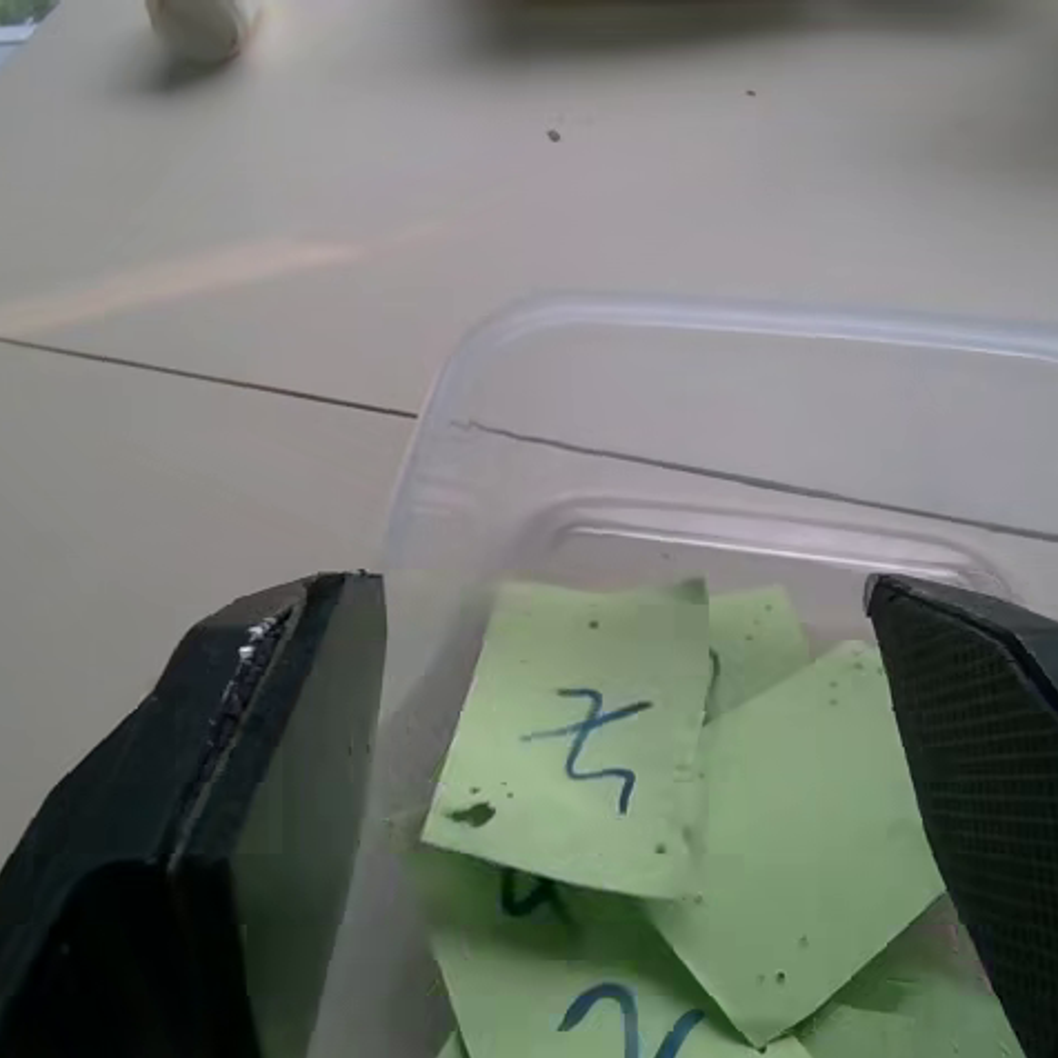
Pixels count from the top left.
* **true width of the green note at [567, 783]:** 1.7 inches.
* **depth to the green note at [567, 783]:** 6.0 inches.
